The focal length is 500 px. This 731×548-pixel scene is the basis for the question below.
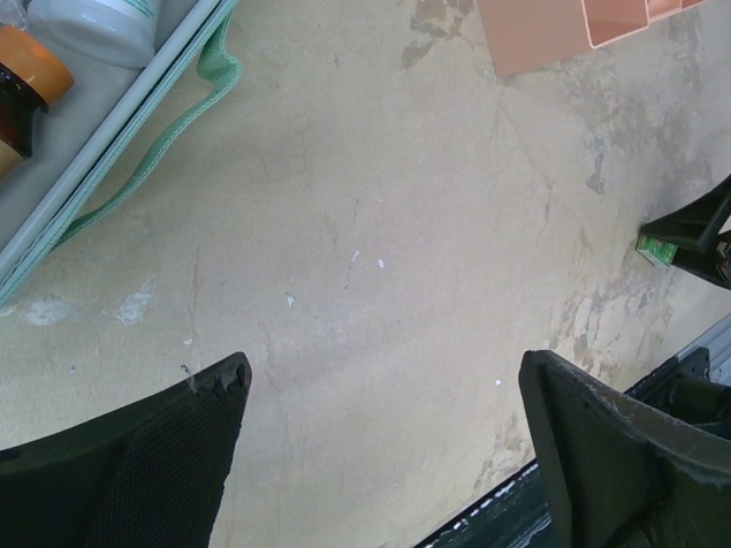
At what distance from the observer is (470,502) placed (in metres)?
0.420

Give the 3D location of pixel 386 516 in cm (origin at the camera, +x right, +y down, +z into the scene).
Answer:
(1.6, 18.4, 37.3)

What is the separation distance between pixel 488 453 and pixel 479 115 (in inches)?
11.39

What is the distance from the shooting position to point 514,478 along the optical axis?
449 mm

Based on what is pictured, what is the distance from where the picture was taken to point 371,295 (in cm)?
35.1

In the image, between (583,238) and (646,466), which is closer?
(646,466)

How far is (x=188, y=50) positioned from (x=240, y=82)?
0.305 ft

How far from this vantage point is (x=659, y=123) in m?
0.537

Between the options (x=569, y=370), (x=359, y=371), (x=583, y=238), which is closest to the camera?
(x=569, y=370)

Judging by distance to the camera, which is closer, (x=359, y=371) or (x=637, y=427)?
(x=637, y=427)

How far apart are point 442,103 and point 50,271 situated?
10.67 inches

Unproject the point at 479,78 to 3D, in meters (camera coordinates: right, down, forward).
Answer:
(0.091, -0.156, 0.387)

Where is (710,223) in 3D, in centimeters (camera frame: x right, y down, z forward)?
(33.8, -4.9, 44.8)

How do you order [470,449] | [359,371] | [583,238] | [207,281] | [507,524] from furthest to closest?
[583,238]
[507,524]
[470,449]
[359,371]
[207,281]

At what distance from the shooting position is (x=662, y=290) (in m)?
0.571

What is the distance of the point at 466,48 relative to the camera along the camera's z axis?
378 mm

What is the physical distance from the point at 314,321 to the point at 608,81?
389 mm

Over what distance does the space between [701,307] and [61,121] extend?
2.387ft

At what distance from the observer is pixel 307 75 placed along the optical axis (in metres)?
0.313

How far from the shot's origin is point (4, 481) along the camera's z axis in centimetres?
6.7

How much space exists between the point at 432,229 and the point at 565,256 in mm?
170

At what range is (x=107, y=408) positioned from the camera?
10.68 inches

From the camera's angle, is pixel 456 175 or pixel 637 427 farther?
pixel 456 175
